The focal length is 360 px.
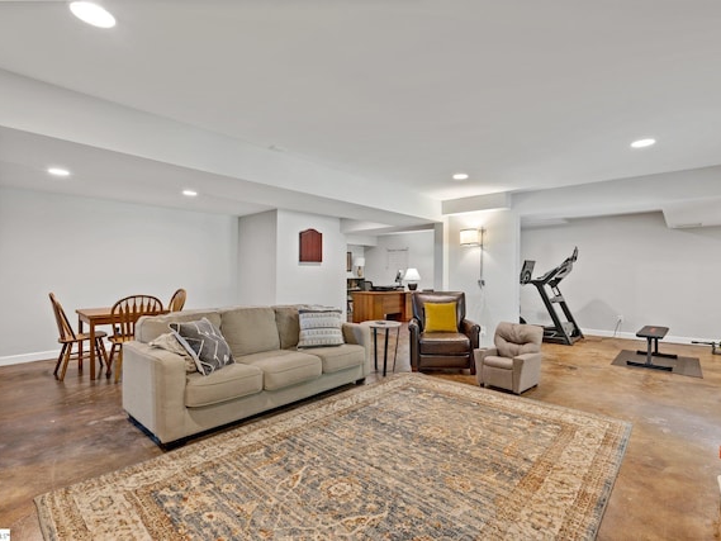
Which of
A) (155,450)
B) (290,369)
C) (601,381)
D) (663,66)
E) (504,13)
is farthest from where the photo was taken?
(601,381)

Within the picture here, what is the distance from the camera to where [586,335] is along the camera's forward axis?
6812mm

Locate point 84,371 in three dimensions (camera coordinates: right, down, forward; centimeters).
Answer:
(-332, 122, 457)

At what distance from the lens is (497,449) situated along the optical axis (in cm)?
244

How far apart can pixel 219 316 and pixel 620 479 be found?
3.25 metres

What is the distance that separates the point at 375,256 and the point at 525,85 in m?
8.51

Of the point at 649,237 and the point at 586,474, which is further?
the point at 649,237

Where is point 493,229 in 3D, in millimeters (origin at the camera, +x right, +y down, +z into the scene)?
(2022, -611, 5392)

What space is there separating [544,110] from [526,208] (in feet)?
9.26

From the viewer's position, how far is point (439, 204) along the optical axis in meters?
5.84

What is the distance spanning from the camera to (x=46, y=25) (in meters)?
1.81

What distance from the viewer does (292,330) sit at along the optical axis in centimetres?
386

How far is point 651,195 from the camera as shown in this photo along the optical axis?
4168mm

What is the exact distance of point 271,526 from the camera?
5.77 ft

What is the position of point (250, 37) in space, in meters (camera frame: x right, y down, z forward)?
(-0.54, -1.16, 1.84)

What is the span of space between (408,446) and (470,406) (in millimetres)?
970

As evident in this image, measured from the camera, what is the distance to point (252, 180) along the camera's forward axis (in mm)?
3482

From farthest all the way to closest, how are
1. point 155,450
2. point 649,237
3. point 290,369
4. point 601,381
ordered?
point 649,237
point 601,381
point 290,369
point 155,450

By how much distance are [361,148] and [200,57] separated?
169 centimetres

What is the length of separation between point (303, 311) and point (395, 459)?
1875mm

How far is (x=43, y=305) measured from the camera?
5103 mm

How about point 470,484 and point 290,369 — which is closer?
point 470,484

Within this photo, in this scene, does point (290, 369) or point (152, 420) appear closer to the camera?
point (152, 420)
